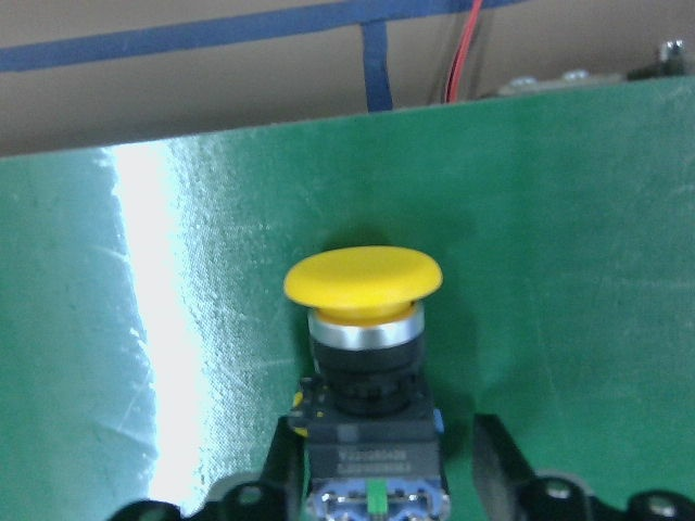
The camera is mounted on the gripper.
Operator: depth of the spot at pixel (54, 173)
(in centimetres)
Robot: It's 14.8 centimetres away.
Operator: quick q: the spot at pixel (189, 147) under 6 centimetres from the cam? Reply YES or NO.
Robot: NO.
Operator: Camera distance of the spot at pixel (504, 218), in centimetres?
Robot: 14.5 centimetres, roughly.
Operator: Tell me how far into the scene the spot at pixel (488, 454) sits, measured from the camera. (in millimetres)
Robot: The depth is 132 millimetres.
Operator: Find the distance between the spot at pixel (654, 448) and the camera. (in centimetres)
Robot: 15.8 centimetres.
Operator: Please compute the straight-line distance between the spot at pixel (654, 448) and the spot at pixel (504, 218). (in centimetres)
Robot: 8.9 centimetres
